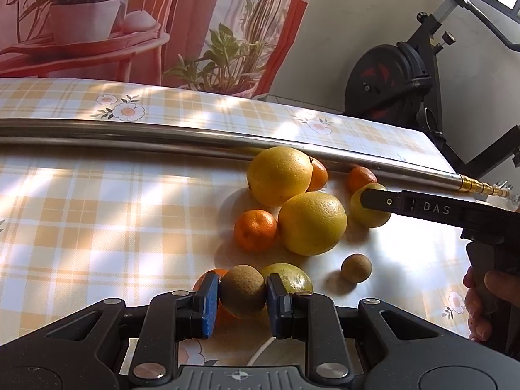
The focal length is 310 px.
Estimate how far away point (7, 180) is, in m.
0.224
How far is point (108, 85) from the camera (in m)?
0.367
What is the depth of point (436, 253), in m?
0.328
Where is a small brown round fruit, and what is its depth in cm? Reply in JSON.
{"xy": [355, 269], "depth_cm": 25.3}
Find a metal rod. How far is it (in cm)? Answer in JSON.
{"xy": [49, 132], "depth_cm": 24.9}
